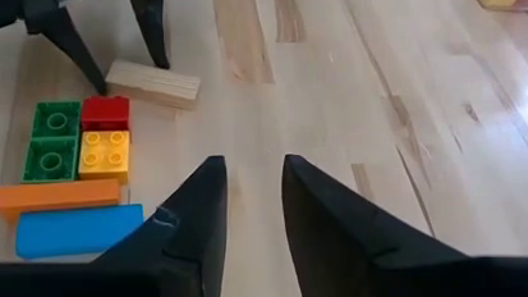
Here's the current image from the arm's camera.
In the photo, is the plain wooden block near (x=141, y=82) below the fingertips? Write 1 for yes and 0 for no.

0.

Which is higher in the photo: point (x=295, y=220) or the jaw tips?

The jaw tips are higher in the photo.

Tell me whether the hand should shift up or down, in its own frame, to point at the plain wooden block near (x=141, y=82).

It's down in the gripper's frame.

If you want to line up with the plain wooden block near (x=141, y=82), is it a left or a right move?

The answer is left.

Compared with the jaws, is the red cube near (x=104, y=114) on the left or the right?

The answer is left.

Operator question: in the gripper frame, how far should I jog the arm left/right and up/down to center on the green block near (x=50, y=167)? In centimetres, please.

Move the gripper 12.5 cm left and 7.9 cm down.

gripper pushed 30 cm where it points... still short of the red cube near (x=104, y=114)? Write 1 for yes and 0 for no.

0

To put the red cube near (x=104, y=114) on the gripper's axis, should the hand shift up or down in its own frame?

In the gripper's own frame, the vertical direction toward the red cube near (x=104, y=114) is down.

